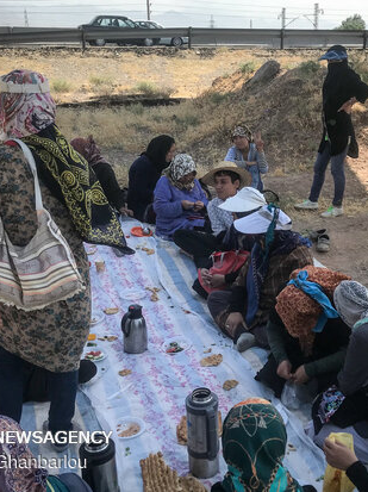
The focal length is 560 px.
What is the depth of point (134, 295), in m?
4.734
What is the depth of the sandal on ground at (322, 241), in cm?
609.0
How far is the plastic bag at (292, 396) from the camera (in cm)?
322.1
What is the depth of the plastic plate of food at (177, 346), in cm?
393.9
